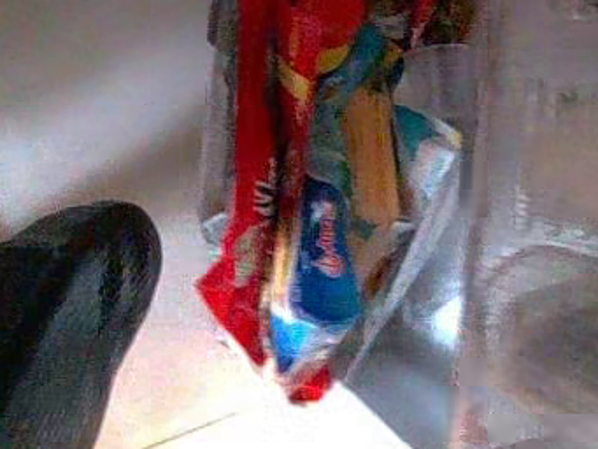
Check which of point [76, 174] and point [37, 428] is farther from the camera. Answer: point [76, 174]
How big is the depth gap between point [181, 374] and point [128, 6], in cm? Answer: about 13.8 cm
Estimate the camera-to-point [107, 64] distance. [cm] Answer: about 59.2 cm
